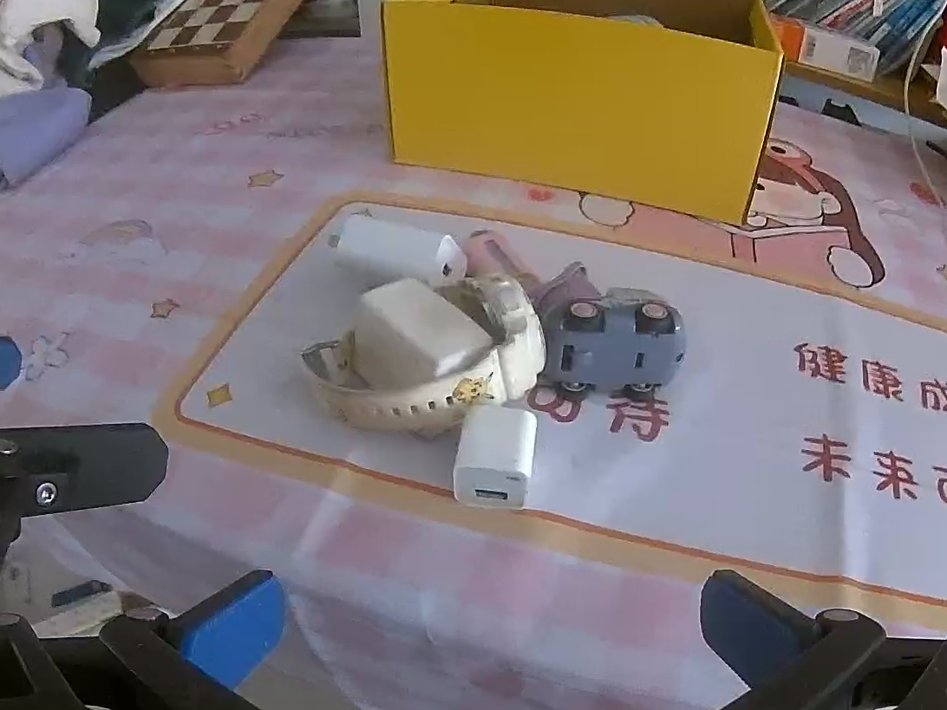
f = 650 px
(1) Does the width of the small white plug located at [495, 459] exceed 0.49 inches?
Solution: Yes
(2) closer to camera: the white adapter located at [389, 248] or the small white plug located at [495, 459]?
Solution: The small white plug
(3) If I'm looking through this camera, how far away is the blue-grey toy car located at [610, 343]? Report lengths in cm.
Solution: About 25.7 centimetres
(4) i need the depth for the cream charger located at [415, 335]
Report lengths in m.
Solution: About 0.240 metres
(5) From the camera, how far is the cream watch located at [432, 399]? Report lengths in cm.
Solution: About 23.8 centimetres
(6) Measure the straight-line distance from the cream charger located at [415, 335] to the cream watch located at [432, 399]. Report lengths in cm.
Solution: About 2.5 centimetres
